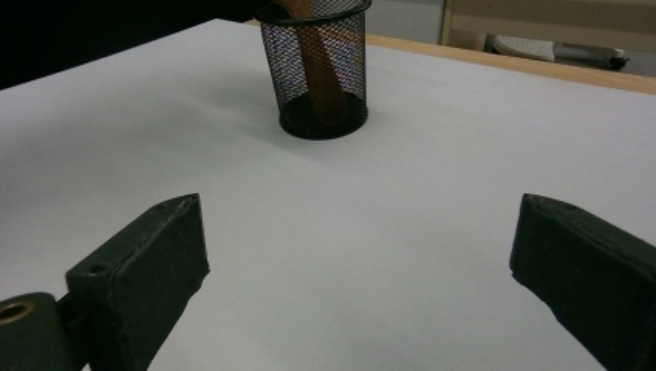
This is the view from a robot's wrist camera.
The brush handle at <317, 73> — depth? about 25.3 centimeters
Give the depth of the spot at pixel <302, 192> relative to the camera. about 23.8 centimeters
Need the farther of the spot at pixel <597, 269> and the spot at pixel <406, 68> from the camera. the spot at pixel <406, 68>
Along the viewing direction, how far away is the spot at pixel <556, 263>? about 7.7 centimeters
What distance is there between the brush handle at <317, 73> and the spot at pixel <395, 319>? about 17.9 centimeters
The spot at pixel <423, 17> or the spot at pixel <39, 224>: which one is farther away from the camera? the spot at pixel <423, 17>
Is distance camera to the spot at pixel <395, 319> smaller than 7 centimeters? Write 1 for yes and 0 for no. 0
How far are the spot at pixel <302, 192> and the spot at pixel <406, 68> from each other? about 23.3 centimeters
